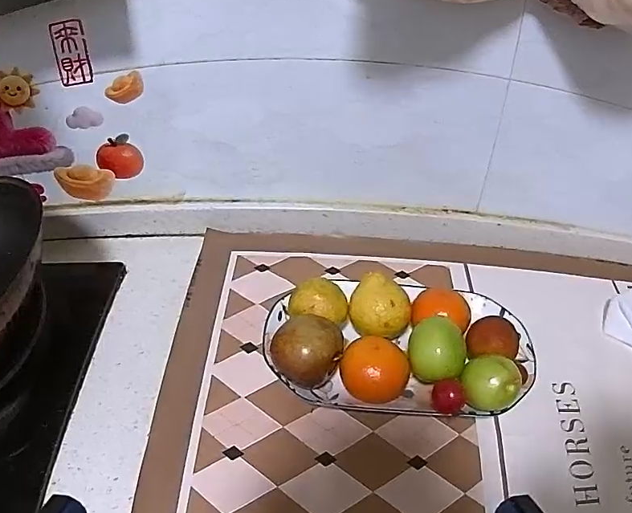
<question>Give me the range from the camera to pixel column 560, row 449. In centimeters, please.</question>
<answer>Close to 40.9 cm.</answer>
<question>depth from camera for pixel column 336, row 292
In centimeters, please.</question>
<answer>The camera is 47.6 cm from pixel column 336, row 292.</answer>
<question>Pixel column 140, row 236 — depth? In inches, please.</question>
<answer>Somewhere near 24.8 in.</answer>
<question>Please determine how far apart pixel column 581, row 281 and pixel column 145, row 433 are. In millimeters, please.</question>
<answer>About 560 mm.</answer>
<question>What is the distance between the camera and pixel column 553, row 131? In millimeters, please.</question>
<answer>I'd say 514 mm.</answer>
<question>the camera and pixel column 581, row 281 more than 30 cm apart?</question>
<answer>yes</answer>
